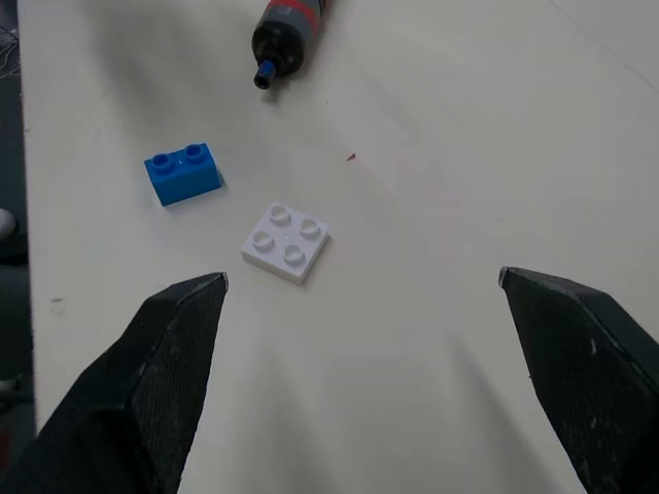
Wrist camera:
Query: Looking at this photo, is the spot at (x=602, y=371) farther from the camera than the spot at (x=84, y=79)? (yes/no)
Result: No.
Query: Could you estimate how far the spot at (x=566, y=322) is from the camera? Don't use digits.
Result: Seven centimetres.
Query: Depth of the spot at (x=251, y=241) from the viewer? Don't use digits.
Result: Twenty centimetres.
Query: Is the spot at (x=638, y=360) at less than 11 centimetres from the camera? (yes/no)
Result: Yes.
